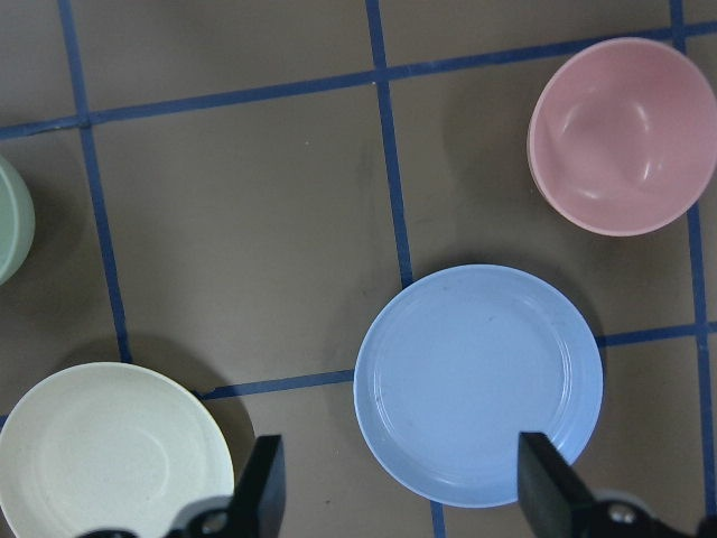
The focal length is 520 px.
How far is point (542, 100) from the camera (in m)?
0.398
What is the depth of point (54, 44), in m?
0.448
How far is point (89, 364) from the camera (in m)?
0.441
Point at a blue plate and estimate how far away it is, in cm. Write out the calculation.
Location: (480, 385)
Edges: (371, 453), (582, 315)
Size in pixels = sqrt((582 - 371)^2 + (453 - 315)^2) = 252 px
Real size: about 21.5 cm
Distance from the camera = focal length * real size / size in pixels = 520 * 21.5 / 252 = 44.4 cm
